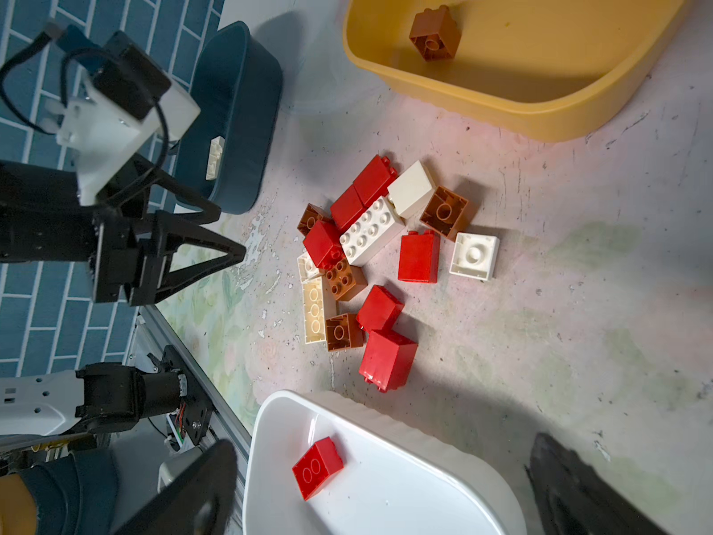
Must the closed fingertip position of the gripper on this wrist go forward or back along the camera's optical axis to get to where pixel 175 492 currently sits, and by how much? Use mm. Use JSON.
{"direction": "back", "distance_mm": 20}

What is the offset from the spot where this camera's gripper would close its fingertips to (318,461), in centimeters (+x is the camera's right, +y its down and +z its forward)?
(-4.3, 12.5, 20.0)

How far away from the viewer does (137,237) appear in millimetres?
230

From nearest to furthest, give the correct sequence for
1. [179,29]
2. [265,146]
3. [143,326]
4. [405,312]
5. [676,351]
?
[676,351] < [405,312] < [265,146] < [179,29] < [143,326]

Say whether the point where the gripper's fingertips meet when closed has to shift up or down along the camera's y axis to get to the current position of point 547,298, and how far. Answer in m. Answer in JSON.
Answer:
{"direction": "up", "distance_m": 0.032}

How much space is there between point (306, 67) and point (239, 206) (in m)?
0.21

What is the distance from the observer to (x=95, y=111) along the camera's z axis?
7.64 inches

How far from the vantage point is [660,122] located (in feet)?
0.59

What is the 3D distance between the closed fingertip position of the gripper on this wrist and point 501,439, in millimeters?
170

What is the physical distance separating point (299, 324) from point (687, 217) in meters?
0.35

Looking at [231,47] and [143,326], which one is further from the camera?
[143,326]

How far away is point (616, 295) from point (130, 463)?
0.88 meters

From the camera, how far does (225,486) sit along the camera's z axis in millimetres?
90

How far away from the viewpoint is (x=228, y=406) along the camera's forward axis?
1.473ft

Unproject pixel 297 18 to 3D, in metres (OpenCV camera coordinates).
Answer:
(-0.085, -0.343, 0.461)

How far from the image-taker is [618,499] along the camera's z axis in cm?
6.3

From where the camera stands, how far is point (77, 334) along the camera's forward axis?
66.9 centimetres

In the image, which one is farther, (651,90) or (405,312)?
(405,312)

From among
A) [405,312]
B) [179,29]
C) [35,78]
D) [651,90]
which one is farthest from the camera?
[179,29]

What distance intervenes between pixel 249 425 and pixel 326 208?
0.952 feet

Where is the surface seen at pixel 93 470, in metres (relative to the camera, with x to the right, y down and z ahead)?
(-0.564, 0.408, 0.672)

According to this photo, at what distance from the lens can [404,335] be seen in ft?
0.91

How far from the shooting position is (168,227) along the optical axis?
0.23m

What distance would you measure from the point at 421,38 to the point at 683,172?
21.9cm

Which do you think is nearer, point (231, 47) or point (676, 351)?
point (676, 351)

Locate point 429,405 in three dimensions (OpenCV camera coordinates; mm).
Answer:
(64, 110, 252)
